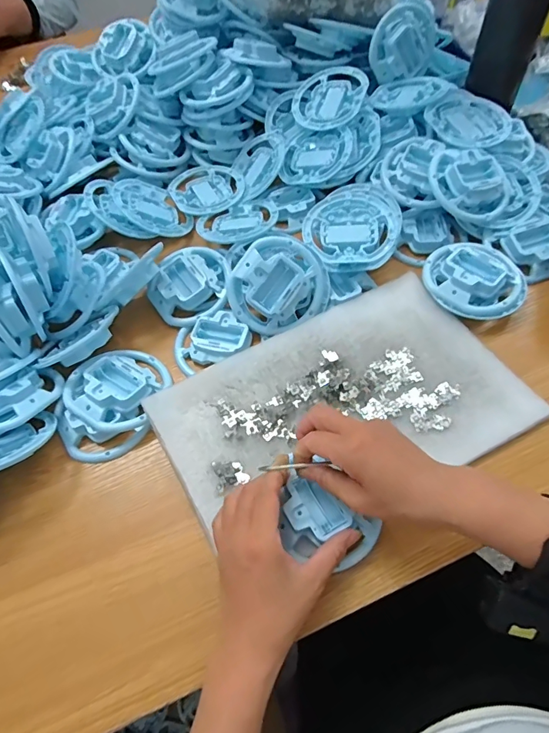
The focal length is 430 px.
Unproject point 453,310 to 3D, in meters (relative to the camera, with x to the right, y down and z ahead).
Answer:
(0.196, -0.061, 0.468)

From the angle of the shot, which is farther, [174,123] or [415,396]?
[174,123]

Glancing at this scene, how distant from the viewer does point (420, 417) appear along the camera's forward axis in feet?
1.362

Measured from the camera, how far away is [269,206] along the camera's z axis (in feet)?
1.871

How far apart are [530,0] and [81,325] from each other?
0.653 m

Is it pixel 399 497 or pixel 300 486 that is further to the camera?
pixel 300 486

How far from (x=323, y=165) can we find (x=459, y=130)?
0.172m

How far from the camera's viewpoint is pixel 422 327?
0.467m

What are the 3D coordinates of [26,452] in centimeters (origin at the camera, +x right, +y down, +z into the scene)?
(-22.3, 7.7, 38.5)

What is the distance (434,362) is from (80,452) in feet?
1.205

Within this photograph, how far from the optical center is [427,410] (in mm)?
418

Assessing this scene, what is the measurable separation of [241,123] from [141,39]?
0.199 meters

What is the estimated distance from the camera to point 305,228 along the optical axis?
50.5 cm

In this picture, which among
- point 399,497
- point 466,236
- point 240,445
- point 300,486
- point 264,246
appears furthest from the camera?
point 466,236

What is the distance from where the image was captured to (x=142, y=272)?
464mm

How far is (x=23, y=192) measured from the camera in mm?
556

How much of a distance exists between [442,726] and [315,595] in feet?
0.502

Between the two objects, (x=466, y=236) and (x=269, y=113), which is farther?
(x=269, y=113)

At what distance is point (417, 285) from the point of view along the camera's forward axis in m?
0.498

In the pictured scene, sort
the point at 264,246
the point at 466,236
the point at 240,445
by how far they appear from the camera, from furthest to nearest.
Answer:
the point at 466,236
the point at 264,246
the point at 240,445

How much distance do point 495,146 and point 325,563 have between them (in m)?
0.536

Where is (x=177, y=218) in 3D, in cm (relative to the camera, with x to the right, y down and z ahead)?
(-13.2, -20.0, 57.9)

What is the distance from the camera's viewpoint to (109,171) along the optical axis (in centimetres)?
64.9
